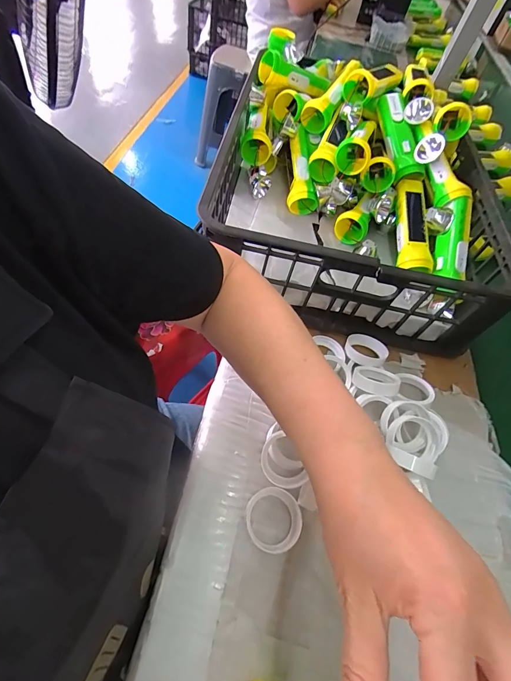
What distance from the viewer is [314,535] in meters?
0.349

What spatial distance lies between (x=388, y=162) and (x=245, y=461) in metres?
0.449

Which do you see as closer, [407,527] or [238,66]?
[407,527]

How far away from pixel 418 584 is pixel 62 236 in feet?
0.751

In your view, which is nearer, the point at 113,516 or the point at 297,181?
the point at 113,516

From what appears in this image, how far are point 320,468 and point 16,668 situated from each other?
0.541 feet

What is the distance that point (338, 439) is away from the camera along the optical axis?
0.699ft

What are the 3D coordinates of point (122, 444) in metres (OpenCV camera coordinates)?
(-0.079, 0.061, 0.213)

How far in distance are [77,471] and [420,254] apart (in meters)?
0.503

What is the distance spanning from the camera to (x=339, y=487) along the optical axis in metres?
0.199

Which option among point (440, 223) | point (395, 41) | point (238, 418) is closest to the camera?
point (238, 418)

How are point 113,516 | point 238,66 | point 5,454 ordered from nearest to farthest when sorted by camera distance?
point 5,454 < point 113,516 < point 238,66

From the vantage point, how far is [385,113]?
524mm

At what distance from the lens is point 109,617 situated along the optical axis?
0.235 m

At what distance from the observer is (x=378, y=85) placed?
0.508 metres

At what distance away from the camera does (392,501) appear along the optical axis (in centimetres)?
18.9

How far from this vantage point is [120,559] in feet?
0.733

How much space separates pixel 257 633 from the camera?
0.307 meters

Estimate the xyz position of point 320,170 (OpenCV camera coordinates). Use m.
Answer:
(0.102, -0.265, 0.540)

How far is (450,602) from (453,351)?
0.375 m

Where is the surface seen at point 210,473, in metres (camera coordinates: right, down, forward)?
(-0.045, 0.132, 0.363)

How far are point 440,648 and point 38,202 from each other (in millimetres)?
261

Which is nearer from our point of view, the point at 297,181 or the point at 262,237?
the point at 262,237
